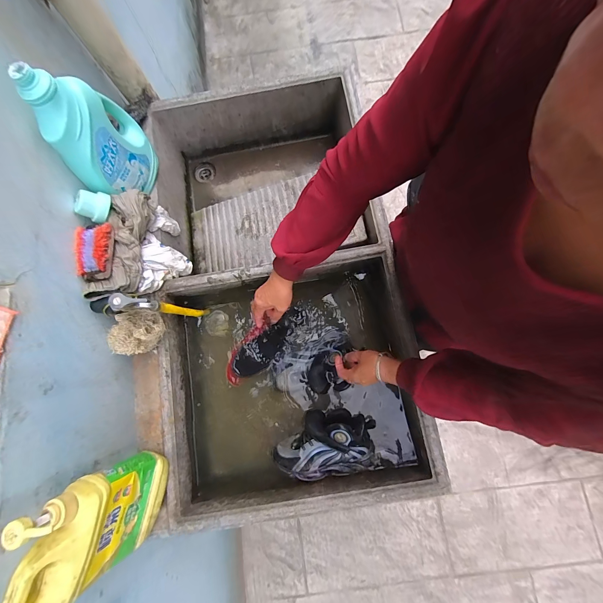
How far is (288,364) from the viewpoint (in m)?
0.64

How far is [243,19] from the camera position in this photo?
161.5 cm

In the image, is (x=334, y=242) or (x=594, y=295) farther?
(x=334, y=242)

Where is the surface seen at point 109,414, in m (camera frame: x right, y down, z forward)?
(-0.378, 0.221, 0.539)

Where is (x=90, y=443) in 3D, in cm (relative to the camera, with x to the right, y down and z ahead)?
(-37.5, 25.3, 48.9)

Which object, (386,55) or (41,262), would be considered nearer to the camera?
(41,262)

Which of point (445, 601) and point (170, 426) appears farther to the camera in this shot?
point (445, 601)

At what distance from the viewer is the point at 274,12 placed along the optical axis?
1592 mm

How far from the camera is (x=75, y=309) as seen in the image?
49.4 centimetres

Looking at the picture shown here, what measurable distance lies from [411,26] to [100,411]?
7.184ft

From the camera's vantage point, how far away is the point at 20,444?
37.6 cm

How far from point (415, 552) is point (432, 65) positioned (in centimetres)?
150.3

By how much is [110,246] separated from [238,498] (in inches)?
21.65

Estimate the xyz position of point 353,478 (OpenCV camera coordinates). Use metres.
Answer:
(0.106, 0.360, 0.559)

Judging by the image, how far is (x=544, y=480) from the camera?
1108 mm

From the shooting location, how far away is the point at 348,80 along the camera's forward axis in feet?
2.18

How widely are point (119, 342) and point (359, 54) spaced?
1886mm

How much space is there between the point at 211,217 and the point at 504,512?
5.032 feet

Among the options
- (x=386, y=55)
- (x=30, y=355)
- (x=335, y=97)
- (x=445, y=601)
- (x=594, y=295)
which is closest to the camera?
(x=594, y=295)

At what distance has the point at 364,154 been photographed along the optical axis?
320 mm

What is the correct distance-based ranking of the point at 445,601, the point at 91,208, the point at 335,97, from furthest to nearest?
1. the point at 445,601
2. the point at 335,97
3. the point at 91,208

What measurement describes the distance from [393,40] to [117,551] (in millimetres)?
2230

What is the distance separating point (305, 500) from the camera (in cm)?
52.0
